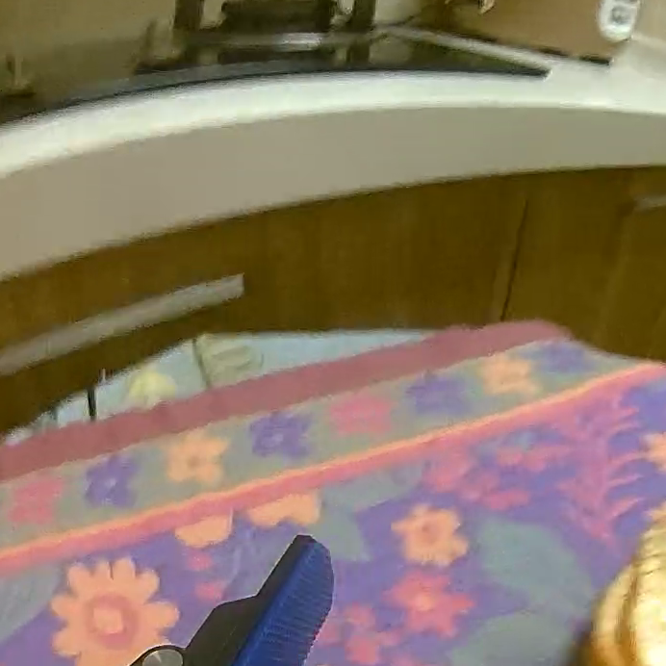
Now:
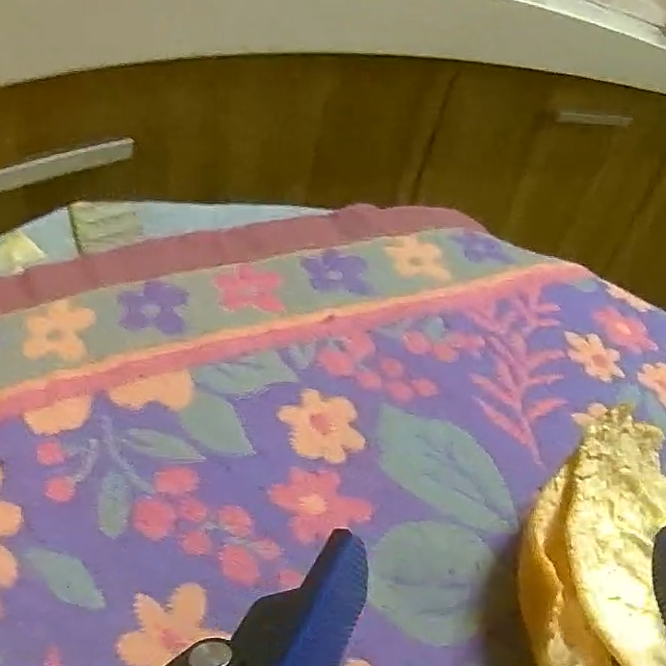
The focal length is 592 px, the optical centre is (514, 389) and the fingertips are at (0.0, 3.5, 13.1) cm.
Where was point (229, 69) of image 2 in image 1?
[318, 209]
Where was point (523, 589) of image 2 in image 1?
out of view
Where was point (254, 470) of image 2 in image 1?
[373, 574]
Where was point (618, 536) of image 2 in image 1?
out of view
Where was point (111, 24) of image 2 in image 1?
[207, 181]
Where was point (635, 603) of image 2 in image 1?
out of view
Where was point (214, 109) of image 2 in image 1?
[310, 239]
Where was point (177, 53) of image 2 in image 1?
[268, 204]
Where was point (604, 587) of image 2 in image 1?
[665, 663]
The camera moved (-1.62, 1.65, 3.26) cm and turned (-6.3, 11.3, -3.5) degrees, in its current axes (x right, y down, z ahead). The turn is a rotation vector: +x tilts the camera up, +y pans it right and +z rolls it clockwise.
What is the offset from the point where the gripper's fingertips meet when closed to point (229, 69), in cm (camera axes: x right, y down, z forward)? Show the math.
In image 1: (318, 209)
Lens distortion: too large to triangulate
Depth: about 23.8 cm
Right of the camera: about -14.1 cm
Down from the camera: about -15.9 cm
Offset = (right, down, depth) - fingertips = (-14.1, -15.9, 23.8) - (0.0, 3.5, 13.1) = (-14.1, -19.4, 10.7) cm
If I closed now, would that point be between the fingertips? no
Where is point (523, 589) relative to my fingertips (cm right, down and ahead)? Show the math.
In image 1: out of view, so can't triangulate
Depth: about 13.6 cm
Right of the camera: about 0.2 cm
Down from the camera: about 4.8 cm
Offset = (right, down, depth) - fingertips = (0.2, 4.8, 13.6) - (0.0, 3.5, 13.1) = (0.2, 1.3, 0.5) cm
If I closed now, would that point be between the fingertips? maybe
